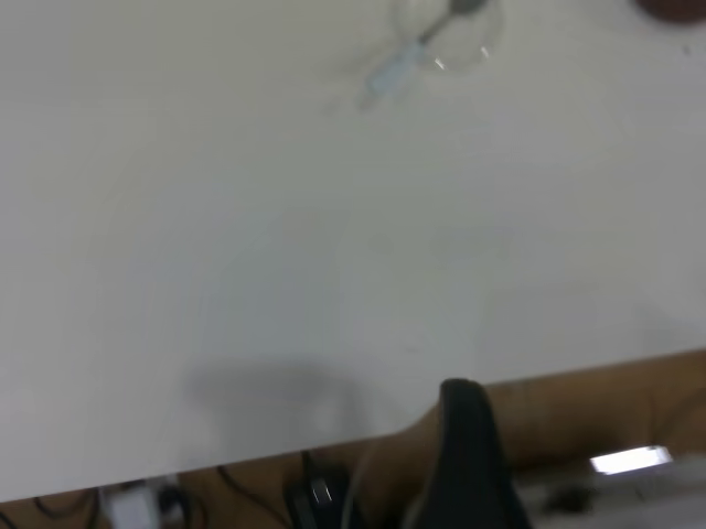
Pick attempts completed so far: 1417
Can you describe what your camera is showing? A blurry view of a pale tabletop with a small light-blue-handled object and a clear round item near the top, and dark cables and a brown surface beyond the table's edge at the bottom.
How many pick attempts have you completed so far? 1417 pick attempts
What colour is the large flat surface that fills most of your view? White or light grey
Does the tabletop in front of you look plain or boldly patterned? Plain, with faint shadows
Please determine how far apart the spot near column 410, row 56 and pixel column 372, row 345 are. (Unit: inches) Roughly is fine. ~9 inches
